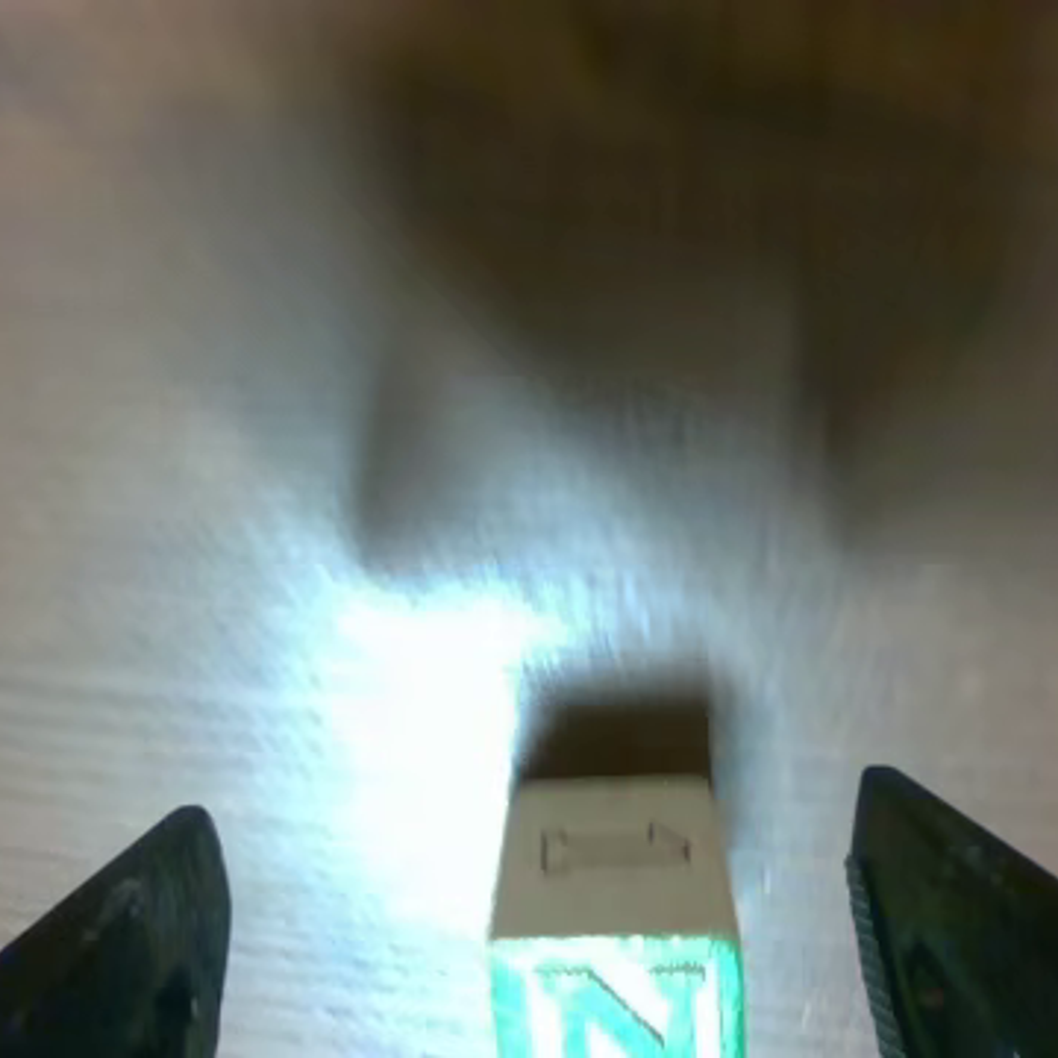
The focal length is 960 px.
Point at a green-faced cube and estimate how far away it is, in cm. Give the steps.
Location: (615, 953)
Opposite edges: (495, 918), (733, 918)
Apparent size = 733 − 495 = 238 px
Physical size ≈ 2.8 cm
Depth = focal length × physical size / apparent size = 960 × 2.8 / 238 = 11.3 cm
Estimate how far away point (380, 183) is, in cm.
11.3
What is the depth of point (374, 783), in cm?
14.1
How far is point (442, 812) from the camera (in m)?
0.142
